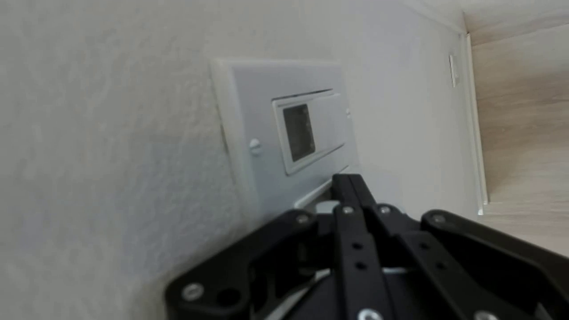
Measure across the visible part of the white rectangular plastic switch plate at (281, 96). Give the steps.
Real size ≈ 6.4 cm
Edges: (274, 60), (303, 203)
Size in the image = sqrt((303 - 274)^2 + (203 - 60)^2) = 146 px
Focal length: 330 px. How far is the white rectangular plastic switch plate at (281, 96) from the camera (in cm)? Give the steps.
Depth = focal length * real size / size in the image = 330 * 6.4 / 146 = 14.5 cm
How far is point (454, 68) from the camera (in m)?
0.743
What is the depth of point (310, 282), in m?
0.122
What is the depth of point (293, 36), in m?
0.166
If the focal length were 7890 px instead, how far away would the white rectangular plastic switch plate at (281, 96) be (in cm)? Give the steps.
Depth = focal length * real size / size in the image = 7890 * 6.4 / 146 = 345.9 cm
